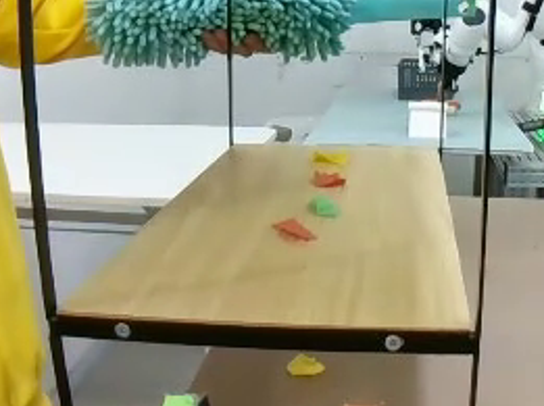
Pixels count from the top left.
[request] Please tell me whether the shelf at <253, 269> or point <534, 105> is farther from the camera.
[reply] point <534, 105>
[request] Point <509, 150> and point <99, 100>: which is further from the camera?
[reply] point <99, 100>
[request] What's the depth to point <3, 221>? (in feet) A rough figure will do.
[reply] 2
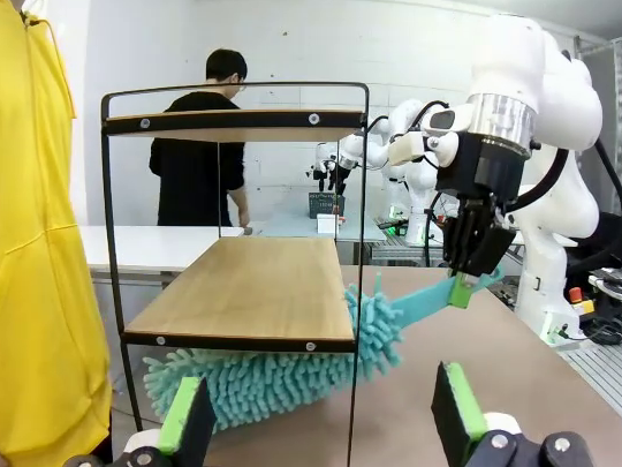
[request] Please tell me whether the shelf at <255, 290> or point <88, 205> is farther from the camera.
[reply] point <88, 205>
[request] Point <78, 68> and point <476, 431>: which is further from the camera?
[reply] point <78, 68>
